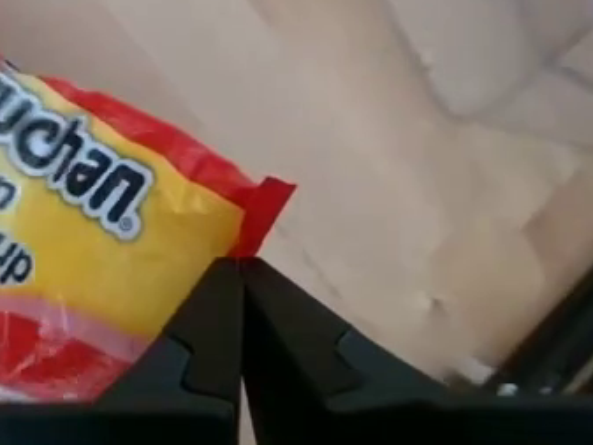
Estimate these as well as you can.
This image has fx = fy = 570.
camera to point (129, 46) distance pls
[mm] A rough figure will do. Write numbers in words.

Two hundred one millimetres

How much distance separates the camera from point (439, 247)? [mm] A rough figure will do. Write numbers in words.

Two hundred eighty-eight millimetres

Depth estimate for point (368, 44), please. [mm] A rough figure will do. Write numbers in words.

Two hundred fifty millimetres

